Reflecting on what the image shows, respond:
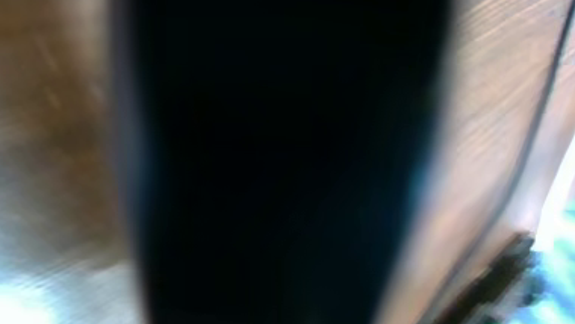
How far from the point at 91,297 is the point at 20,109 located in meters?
0.070

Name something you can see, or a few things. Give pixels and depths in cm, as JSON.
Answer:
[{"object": "dark mass", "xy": [283, 144], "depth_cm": 20.5}]

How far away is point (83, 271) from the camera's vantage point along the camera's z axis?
149mm

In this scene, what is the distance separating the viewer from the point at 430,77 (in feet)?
0.907

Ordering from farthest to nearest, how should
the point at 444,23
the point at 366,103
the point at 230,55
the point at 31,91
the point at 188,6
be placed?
the point at 444,23, the point at 366,103, the point at 230,55, the point at 188,6, the point at 31,91

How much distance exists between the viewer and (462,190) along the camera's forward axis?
370 mm

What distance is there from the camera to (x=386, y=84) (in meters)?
0.249

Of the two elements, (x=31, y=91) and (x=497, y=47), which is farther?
(x=497, y=47)

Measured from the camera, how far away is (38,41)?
0.369 ft

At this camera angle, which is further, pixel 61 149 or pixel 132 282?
pixel 132 282

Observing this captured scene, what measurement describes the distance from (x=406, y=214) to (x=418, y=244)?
40 millimetres

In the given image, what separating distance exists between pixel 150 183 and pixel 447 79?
195mm

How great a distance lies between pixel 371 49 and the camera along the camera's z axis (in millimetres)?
228

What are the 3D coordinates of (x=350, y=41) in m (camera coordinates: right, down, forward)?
(0.026, -0.051, 0.214)

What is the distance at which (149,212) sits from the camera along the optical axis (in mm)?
161

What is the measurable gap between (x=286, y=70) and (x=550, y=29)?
0.272 meters

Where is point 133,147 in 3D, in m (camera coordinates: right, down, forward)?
(-0.047, -0.004, 0.146)

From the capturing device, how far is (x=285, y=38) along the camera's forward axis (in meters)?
0.182
